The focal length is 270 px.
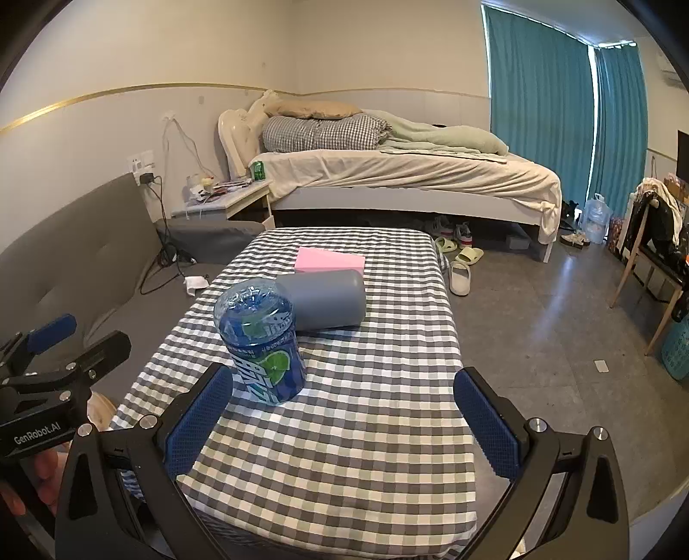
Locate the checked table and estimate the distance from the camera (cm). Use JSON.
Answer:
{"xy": [366, 430], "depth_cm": 21.4}

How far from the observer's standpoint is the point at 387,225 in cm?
180.6

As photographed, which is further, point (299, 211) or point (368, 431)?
point (299, 211)

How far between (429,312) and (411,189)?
120.2 cm

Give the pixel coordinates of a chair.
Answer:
(654, 263)

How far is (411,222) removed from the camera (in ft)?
5.890

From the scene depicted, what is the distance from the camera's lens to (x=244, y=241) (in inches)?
34.15

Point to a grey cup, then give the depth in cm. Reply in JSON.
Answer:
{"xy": [330, 297], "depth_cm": 29.5}

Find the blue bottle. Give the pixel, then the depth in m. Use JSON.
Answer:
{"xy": [262, 340], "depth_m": 0.199}

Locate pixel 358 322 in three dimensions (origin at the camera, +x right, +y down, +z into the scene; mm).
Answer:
(16, 40, 316)

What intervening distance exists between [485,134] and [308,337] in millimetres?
2045

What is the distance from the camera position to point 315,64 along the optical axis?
82.98 inches

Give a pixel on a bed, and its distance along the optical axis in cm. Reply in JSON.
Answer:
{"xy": [409, 181], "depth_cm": 134.6}

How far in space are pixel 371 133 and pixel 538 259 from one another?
53.47 inches

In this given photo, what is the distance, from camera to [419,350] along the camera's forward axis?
0.290 m

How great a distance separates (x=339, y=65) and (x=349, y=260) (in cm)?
290.0

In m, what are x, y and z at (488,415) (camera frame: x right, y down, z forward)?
(0.048, 0.042, 0.073)

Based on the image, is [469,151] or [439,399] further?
[469,151]

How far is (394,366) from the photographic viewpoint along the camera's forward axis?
0.275 meters

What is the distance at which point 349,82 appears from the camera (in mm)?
2188

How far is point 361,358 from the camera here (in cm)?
28.6

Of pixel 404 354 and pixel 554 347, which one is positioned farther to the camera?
pixel 554 347
